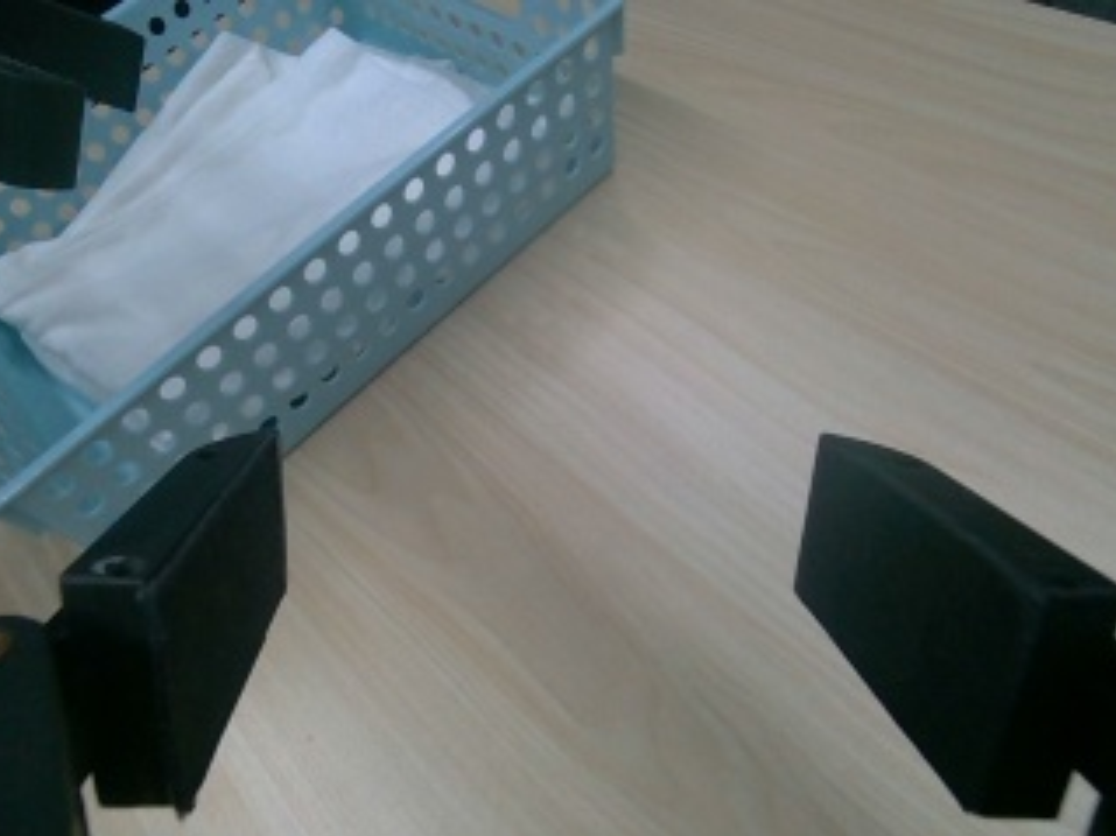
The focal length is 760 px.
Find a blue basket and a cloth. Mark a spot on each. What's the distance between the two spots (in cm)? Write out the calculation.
Blue basket: at (372, 292), depth ≈ 28.5 cm
Cloth: at (281, 131), depth ≈ 38.3 cm
Difference across the image ≈ 11.4 cm
Depth difference = 38.3 - 28.5 = 9.8 cm
Straight-line distance = √(difference across the image² + depth difference²) = √(11.4² + 9.8²) = 15.0 cm
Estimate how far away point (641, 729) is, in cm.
22.7
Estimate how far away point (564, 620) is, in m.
0.249
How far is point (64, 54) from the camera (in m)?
0.224
